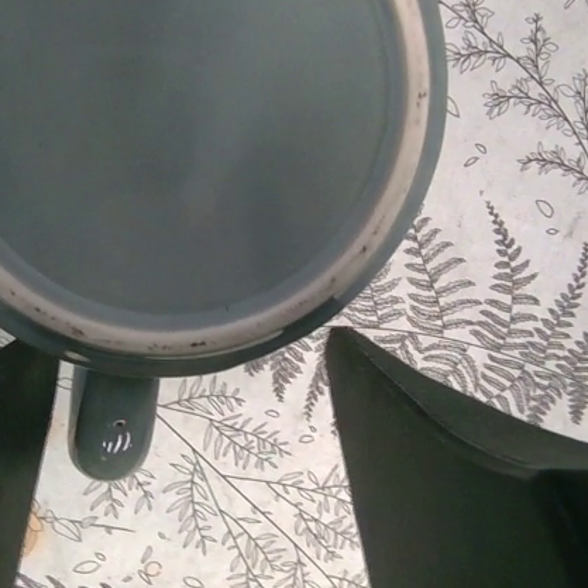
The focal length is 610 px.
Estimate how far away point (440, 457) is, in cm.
7.9
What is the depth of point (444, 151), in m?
0.201
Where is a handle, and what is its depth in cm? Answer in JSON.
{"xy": [112, 415], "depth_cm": 11.4}
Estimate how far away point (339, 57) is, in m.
0.099
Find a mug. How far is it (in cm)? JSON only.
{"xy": [154, 79], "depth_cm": 9.7}
